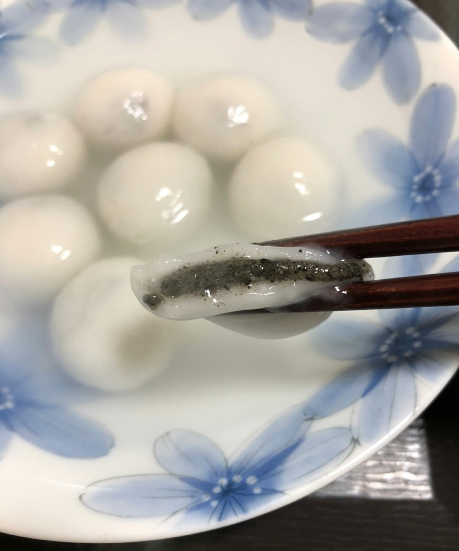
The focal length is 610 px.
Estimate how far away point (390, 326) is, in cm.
13.3
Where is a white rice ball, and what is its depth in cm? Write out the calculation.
Pixel: (108, 329)
Edge pixels: (80, 273), (136, 385)
Apparent size = sqrt((136 - 80)**2 + (385 - 273)**2) = 125 px
Physical size ~ 2.9 cm
Distance = focal length * physical size / apparent size = 610 * 2.9 / 125 = 14.2 cm
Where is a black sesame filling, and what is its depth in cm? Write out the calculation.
Pixel: (248, 276)
Edge pixels: (142, 297), (362, 266)
Apparent size = sqrt((362 - 142)**2 + (297 - 266)**2) = 222 px
Physical size ~ 4.1 cm
Distance = focal length * physical size / apparent size = 610 * 4.1 / 222 = 11.3 cm
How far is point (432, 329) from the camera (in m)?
0.125
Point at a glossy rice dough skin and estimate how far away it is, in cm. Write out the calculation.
Pixel: (235, 292)
Edge pixels: (134, 292), (367, 267)
Apparent size = sqrt((367 - 134)**2 + (292 - 267)**2) = 234 px
Physical size ~ 4.4 cm
Distance = focal length * physical size / apparent size = 610 * 4.4 / 234 = 11.5 cm
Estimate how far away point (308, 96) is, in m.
0.174
